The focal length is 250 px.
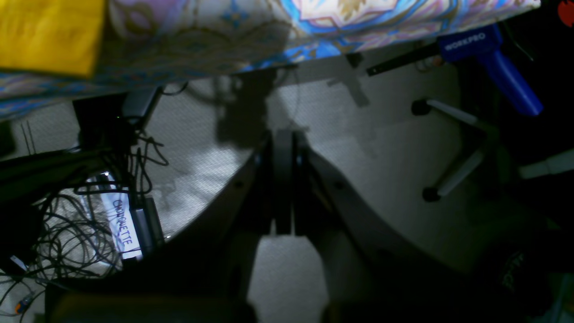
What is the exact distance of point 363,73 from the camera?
3.147ft

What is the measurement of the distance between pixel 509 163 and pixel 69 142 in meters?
1.78

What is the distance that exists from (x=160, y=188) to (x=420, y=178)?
1.03 metres

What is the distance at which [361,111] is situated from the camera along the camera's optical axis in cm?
97.2

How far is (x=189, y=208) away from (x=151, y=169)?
178mm

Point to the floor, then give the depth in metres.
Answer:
[215, 148], 0.844 metres

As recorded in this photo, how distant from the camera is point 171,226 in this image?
82.2cm

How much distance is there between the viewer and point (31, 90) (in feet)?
0.50

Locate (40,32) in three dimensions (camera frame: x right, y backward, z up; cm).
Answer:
(-9.1, -8.8, 4.7)

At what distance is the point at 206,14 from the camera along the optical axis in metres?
0.11

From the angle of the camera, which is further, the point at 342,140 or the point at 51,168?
the point at 342,140

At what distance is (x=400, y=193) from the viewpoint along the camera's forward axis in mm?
1055

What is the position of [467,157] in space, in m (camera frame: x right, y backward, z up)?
(0.837, -1.137, 0.020)

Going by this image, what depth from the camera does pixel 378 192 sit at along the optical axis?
102.6 centimetres

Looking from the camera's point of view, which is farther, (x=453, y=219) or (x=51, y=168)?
(x=453, y=219)

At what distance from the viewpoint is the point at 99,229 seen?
0.71 metres

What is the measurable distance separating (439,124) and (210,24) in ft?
3.93

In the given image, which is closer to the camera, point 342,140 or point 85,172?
point 85,172
